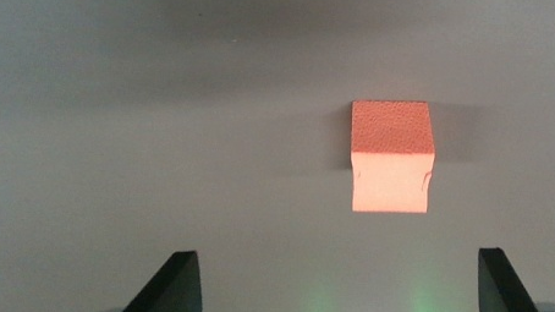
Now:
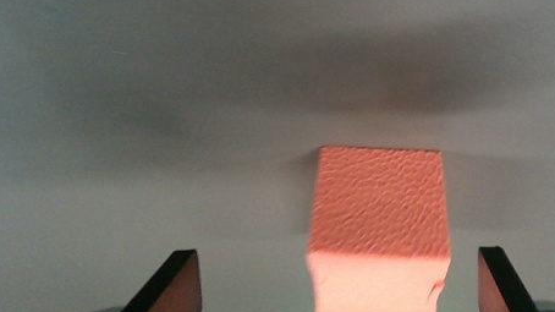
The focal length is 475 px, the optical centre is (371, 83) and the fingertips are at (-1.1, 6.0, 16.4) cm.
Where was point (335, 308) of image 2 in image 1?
[365, 199]
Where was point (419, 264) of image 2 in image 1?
[417, 159]
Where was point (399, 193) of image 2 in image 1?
[402, 124]
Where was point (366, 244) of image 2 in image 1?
[385, 147]
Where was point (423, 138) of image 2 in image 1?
[416, 93]
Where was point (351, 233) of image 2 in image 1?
[376, 143]
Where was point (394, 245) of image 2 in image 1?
[401, 147]
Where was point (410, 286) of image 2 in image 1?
[411, 177]
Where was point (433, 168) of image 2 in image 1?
[422, 110]
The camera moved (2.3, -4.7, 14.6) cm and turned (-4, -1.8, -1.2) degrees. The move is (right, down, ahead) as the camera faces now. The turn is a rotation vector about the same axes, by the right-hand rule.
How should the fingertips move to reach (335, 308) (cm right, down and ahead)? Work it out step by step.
Match in image 1: (365, 199)
Lens distortion: small
With the camera's turn undone = (365, 199) rotated by (4, 1.8, 1.2) degrees = (378, 164)
Disparity in y = 164 - 308 = -144 px
Pixels from centre = 164 - 83 = 81 px
Depth = (focal length * move down - pixels from centre * move ahead) / disparity = (475 * (-4.7) - 81 * 14.6) / (-144) = (-2232.5 - 1182.6) / (-144) = -3415.1 / (-144) = 23.7 cm
Right of the camera = (x - centre x) * depth / focal length = (335 - 371) * 23.7 / 475 = -1.8 cm
Down from the camera = (y - centre y) * depth / focal length = (308 - 83) * 23.7 / 475 = 11.2 cm
Offset = (right, down, depth) - fingertips = (-1.8, 11.2, 23.7) - (-1.1, 6.0, 16.4) = (-0.7, 5.2, 7.3) cm
Would closing now pinch that exact spot? no
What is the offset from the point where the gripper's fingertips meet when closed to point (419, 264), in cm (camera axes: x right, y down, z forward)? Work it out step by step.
Match in image 1: (417, 159)
Lens distortion: small
With the camera's turn undone = (417, 159) rotated by (4, 1.8, 1.2) degrees = (430, 127)
Disparity in y = 127 - 264 = -137 px
Pixels from centre = 127 - 83 = 44 px
Depth = (focal length * move down - pixels from centre * move ahead) / disparity = (475 * (-4.7) - 44 * 14.6) / (-137) = (-2232.5 - 642.4) / (-137) = -2874.9 / (-137) = 21.0 cm
Right of the camera = (x - centre x) * depth / focal length = (419 - 371) * 21.0 / 475 = 2.1 cm
Down from the camera = (y - centre y) * depth / focal length = (264 - 83) * 21.0 / 475 = 8.0 cm
Offset = (right, down, depth) - fingertips = (2.1, 8.0, 21.0) - (-1.1, 6.0, 16.4) = (3.2, 2.0, 4.6) cm
Would closing now pinch that exact spot? no
